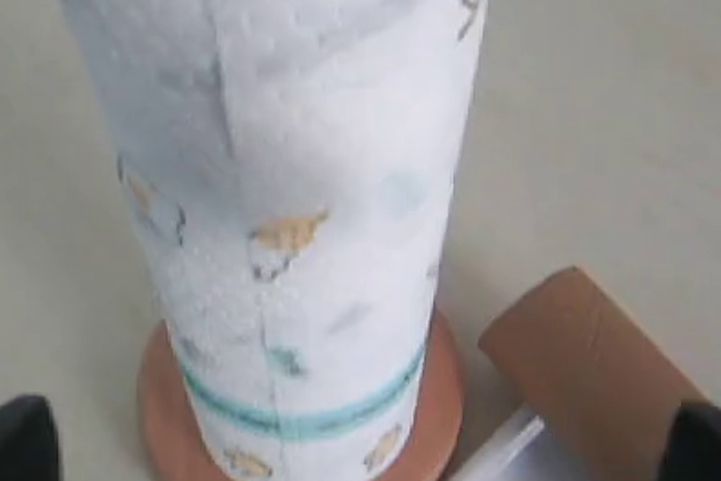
(1) If the brown cardboard tube at pixel (576, 356) and the paper towel roll at pixel (275, 31) traded places in a tray, with the brown cardboard tube at pixel (576, 356) moving to where the paper towel roll at pixel (275, 31) is, which way in the image would the brown cardboard tube at pixel (576, 356) move, left or right?
Solution: left
(2) To shift a zoomed-in viewing window from the paper towel roll at pixel (275, 31) over to the brown cardboard tube at pixel (576, 356), would the window move right or left?
Solution: right
(3) Is `depth(the brown cardboard tube at pixel (576, 356)) - depth(the paper towel roll at pixel (275, 31))` positive or negative?
Solution: positive
(4) Going from the top of the image toward the bottom, which do you get to later: the brown cardboard tube at pixel (576, 356) or the paper towel roll at pixel (275, 31)?
Solution: the brown cardboard tube
(5) With a depth crop keeping only points closer than some threshold, which of the paper towel roll at pixel (275, 31) or the brown cardboard tube at pixel (576, 356) could be kept while the other is removed?
Solution: the paper towel roll
